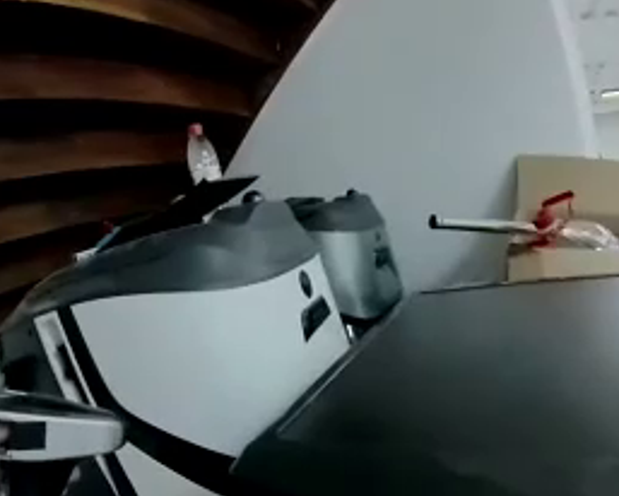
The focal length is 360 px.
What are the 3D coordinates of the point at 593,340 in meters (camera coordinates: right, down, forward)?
(0.302, 0.084, 0.311)

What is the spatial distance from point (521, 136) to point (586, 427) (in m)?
1.478

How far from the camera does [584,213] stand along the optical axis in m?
1.148

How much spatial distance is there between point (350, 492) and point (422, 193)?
1.527 m

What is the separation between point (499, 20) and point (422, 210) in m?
0.868

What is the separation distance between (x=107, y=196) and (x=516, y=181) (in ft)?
5.847

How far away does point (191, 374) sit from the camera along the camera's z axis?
48.2 cm

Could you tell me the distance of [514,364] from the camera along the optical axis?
1.021ft

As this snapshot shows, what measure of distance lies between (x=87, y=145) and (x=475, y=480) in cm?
159.7

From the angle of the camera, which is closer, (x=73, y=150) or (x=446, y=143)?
(x=73, y=150)

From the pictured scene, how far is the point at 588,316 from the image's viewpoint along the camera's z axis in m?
0.371

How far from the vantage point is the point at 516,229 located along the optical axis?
90.3 centimetres

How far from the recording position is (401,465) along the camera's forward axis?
213 millimetres

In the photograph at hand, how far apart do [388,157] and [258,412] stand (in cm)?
136.7

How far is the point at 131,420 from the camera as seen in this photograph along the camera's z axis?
0.502m

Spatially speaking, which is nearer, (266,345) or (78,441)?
(78,441)

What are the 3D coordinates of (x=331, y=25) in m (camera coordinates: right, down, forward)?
(0.081, -1.011, 1.598)

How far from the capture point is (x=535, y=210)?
1234mm

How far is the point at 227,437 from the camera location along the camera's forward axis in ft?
1.569

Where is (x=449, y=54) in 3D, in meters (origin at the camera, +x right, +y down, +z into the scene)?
(0.552, -0.827, 1.429)

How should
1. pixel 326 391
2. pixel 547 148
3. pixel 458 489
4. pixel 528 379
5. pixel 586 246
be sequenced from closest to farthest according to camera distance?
pixel 458 489
pixel 528 379
pixel 326 391
pixel 586 246
pixel 547 148

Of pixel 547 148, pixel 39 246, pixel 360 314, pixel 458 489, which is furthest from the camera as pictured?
pixel 39 246

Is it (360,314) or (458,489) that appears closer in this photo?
(458,489)
